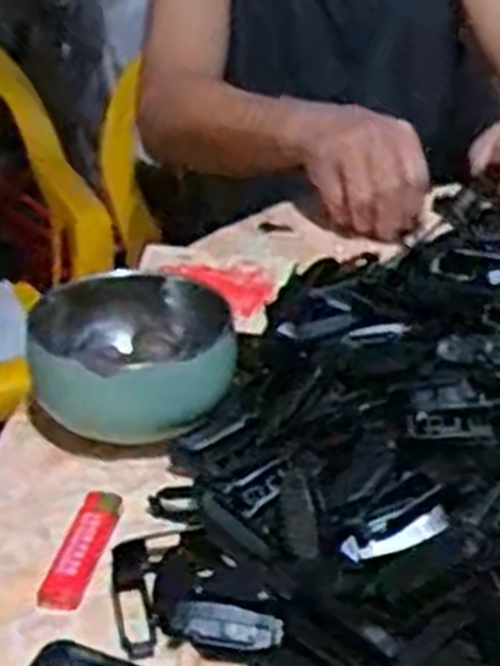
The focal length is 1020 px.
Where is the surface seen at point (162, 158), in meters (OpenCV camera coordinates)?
(-0.111, -0.219, 1.318)

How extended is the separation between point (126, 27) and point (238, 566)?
172.4cm

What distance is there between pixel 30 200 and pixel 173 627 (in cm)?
156.7

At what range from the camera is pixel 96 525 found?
512 millimetres

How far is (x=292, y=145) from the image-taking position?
87.7 centimetres

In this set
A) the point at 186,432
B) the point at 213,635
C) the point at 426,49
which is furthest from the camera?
the point at 426,49

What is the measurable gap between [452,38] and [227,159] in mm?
299

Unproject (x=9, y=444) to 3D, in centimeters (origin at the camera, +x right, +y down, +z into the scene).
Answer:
(-14.0, 6.4, 58.2)

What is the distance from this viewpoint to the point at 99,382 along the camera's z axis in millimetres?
531

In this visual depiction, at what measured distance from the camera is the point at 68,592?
0.48 m

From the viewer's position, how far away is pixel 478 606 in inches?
16.31

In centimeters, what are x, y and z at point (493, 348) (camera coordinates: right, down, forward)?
(12.1, 0.9, 51.9)

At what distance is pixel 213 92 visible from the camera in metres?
1.25

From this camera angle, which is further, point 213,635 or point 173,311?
point 173,311

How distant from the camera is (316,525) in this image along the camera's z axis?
0.47 m

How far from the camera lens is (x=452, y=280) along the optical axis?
1.856 ft

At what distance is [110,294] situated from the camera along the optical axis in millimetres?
622

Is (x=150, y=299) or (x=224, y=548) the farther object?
(x=150, y=299)

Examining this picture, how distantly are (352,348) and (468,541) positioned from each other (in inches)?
5.78

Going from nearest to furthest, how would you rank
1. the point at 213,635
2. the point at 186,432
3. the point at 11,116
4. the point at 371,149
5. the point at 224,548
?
the point at 213,635 → the point at 224,548 → the point at 186,432 → the point at 371,149 → the point at 11,116

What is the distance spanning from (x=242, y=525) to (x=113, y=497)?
0.08m

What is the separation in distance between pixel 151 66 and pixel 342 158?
1.381 feet

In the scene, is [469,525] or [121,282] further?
[121,282]
